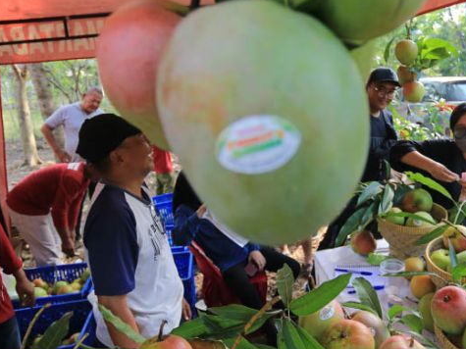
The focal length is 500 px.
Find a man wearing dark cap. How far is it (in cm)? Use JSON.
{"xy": [127, 235], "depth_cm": 153.4}
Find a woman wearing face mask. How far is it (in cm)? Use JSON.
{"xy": [463, 162], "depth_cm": 239.2}
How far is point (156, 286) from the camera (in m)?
1.693
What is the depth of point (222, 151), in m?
0.470
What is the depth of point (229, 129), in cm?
46.5
